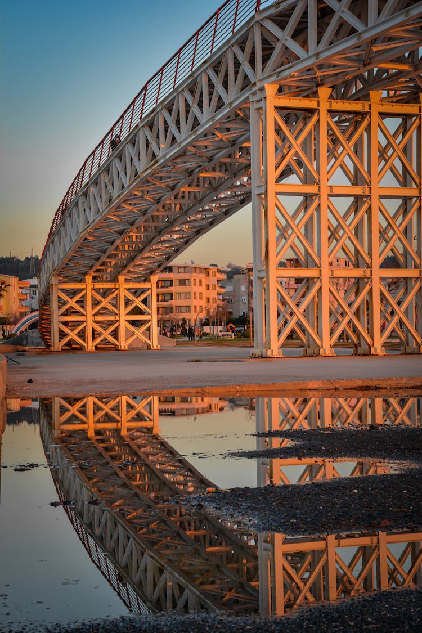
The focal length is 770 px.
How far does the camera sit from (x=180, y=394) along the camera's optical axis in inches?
551

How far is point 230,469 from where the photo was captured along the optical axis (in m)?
7.11

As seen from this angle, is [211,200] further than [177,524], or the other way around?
[211,200]

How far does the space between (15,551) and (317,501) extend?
85.4 inches

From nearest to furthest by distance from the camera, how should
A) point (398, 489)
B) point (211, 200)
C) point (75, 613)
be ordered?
point (75, 613), point (398, 489), point (211, 200)

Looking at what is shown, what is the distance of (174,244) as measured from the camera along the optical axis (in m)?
42.5

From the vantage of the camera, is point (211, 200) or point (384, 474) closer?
point (384, 474)

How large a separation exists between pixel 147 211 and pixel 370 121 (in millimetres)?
13109

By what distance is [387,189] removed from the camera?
24969 millimetres

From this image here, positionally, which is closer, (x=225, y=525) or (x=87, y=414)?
(x=225, y=525)

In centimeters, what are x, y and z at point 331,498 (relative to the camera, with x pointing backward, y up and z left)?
(-565, -133, -88)

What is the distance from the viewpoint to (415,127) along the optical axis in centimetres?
2550

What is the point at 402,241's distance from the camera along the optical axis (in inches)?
986

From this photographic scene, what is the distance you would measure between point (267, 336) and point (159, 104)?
11.4 metres

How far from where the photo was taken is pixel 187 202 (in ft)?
115

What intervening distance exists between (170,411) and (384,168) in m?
15.7

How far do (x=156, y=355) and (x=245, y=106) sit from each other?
12536mm

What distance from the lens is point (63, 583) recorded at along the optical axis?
3.96 meters

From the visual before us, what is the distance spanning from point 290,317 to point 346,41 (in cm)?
828

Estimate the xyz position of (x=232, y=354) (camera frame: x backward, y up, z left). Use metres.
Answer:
(-32.00, -1.56, -0.88)

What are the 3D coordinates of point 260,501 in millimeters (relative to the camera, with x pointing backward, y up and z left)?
(-5656, -1354, -365)

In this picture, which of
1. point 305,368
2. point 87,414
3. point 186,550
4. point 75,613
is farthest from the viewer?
point 305,368

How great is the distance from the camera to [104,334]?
45594 millimetres
